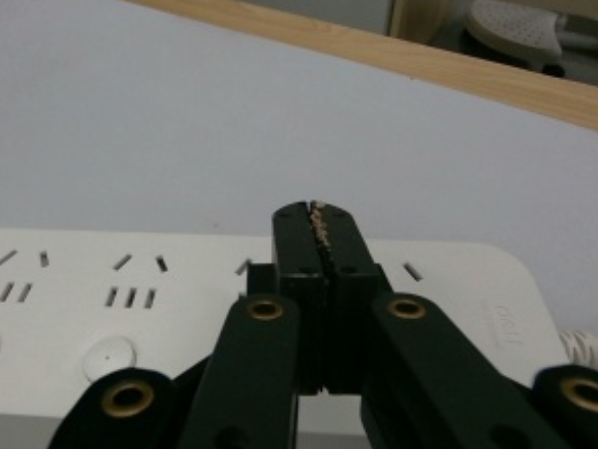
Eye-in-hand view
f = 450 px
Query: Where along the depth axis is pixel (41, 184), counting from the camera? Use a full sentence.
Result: Pixel (41, 184) is at a depth of 22.6 cm.
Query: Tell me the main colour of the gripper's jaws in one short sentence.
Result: The gripper's jaws are black.
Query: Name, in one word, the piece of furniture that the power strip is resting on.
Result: Table
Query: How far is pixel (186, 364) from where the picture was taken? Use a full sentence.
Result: The depth of pixel (186, 364) is 12.3 cm.
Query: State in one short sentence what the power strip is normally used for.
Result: It is used to plug in several electrical devices at once.
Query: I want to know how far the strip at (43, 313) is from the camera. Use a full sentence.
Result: Relative to the camera, the strip at (43, 313) sits at a depth of 13.3 cm.
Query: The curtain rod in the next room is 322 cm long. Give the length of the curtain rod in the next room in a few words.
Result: 322 cm
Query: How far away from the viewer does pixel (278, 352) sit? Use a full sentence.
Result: The distance between the lens and pixel (278, 352) is 6.3 cm.
